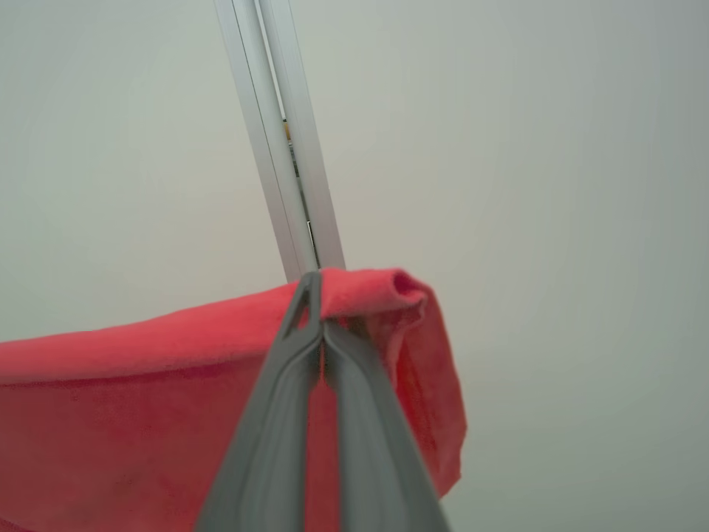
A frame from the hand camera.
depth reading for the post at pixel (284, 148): 15.0in
